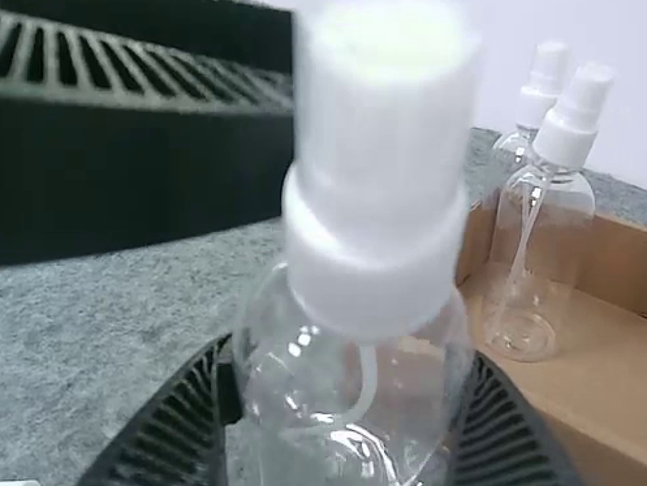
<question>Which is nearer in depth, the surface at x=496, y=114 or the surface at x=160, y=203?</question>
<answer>the surface at x=160, y=203</answer>
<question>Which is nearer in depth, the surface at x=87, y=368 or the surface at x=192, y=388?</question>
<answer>the surface at x=192, y=388</answer>
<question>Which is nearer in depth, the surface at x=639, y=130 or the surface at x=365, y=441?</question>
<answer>the surface at x=365, y=441</answer>
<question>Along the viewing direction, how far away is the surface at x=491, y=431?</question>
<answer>0.097 m</answer>
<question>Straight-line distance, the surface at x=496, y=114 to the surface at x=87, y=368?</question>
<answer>0.470 m</answer>
